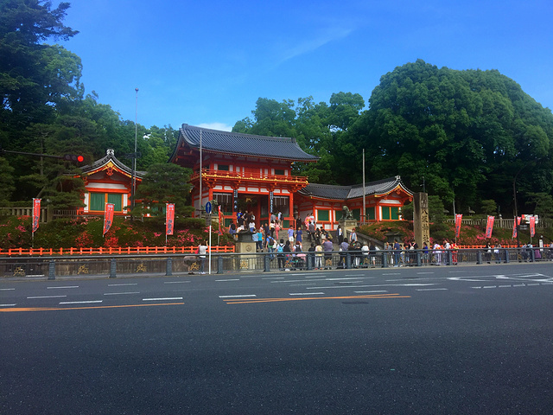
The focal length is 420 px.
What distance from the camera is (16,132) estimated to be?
36.6m

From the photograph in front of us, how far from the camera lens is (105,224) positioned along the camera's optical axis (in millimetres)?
26016

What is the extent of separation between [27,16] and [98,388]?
1768 inches

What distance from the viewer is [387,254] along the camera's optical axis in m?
24.7

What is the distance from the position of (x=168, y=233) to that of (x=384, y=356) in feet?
76.6

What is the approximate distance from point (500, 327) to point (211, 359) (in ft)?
16.2

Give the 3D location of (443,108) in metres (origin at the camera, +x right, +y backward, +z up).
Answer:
(18.27, -45.53, 10.81)

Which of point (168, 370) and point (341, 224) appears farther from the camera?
point (341, 224)

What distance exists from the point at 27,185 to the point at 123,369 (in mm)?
35151

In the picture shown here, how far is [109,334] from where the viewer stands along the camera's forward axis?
6.46 meters

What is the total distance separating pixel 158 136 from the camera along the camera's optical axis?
64.4 meters

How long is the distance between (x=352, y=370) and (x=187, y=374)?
6.02 feet

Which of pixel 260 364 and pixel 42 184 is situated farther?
pixel 42 184

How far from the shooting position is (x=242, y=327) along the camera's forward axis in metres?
6.91

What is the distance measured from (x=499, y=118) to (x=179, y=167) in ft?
127

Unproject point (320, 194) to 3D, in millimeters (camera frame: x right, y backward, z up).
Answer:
(4678, -43812, 1317)

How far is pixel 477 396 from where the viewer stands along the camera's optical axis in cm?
397

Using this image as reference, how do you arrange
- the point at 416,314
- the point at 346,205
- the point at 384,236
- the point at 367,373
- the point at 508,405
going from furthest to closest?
the point at 346,205, the point at 384,236, the point at 416,314, the point at 367,373, the point at 508,405

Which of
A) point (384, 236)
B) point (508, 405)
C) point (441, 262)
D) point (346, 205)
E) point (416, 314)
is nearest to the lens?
point (508, 405)

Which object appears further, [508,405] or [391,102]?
[391,102]

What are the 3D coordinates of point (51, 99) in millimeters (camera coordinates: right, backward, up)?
(-22346, -41375, 10680)

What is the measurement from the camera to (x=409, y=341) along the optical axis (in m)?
6.02

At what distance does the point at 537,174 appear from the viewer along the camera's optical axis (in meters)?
48.3
